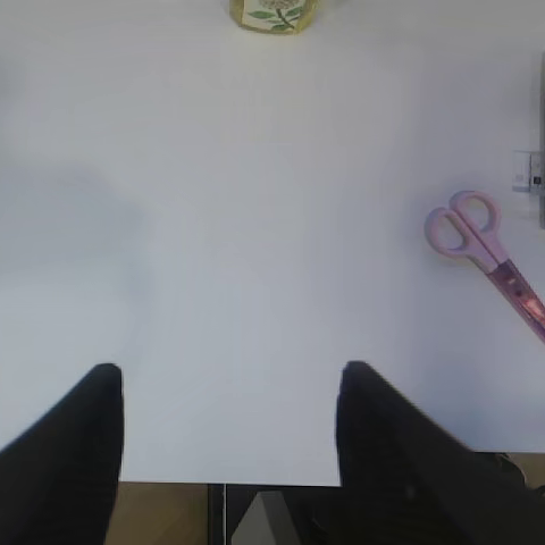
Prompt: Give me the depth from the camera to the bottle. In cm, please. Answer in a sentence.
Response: It's 38.0cm away.

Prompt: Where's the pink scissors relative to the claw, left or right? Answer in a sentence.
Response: I'm going with right.

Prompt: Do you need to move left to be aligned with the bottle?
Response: No.

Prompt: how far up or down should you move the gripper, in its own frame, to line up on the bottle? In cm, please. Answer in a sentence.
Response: Offset is 8.7cm up.

